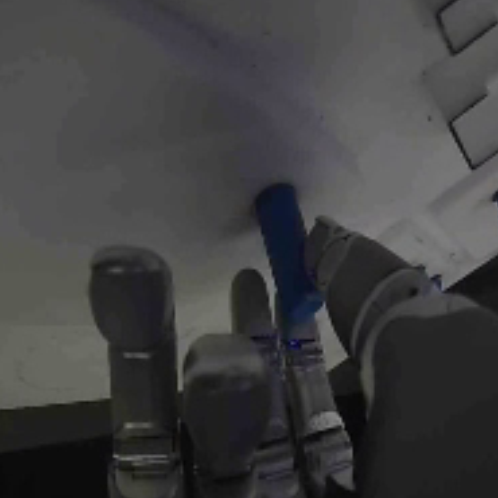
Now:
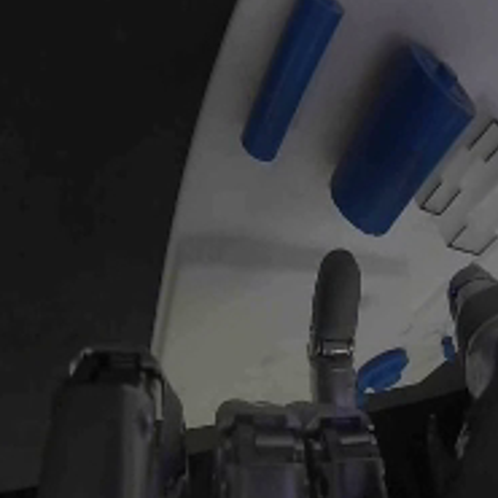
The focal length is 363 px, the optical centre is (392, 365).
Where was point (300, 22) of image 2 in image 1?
moved
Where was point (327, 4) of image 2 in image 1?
moved
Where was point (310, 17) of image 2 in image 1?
moved
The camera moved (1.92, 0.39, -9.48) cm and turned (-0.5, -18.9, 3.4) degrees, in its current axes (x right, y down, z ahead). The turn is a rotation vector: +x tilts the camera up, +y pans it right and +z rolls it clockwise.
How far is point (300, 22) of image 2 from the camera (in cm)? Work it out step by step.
Match in image 1: it moved, so can't triangulate
Depth: about 7.8 cm
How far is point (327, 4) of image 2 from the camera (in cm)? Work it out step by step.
Match in image 1: it moved, so can't triangulate
Depth: about 7.7 cm
